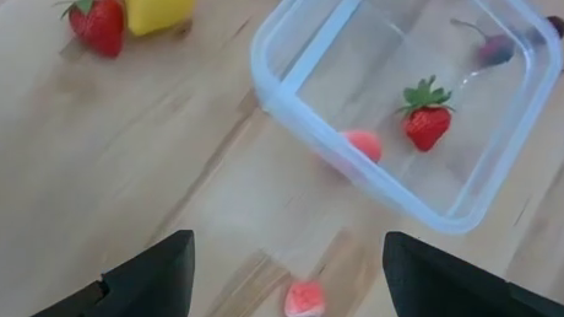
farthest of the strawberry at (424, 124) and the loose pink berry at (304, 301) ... strawberry
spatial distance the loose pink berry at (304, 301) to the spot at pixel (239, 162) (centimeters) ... 10.0
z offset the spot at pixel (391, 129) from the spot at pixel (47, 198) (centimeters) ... 8.4
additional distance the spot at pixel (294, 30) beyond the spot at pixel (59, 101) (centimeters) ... 6.0
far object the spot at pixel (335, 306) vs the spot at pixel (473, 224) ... spot at pixel (335, 306)
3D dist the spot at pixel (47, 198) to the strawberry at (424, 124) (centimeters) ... 25.5
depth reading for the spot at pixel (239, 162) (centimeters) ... 26.9
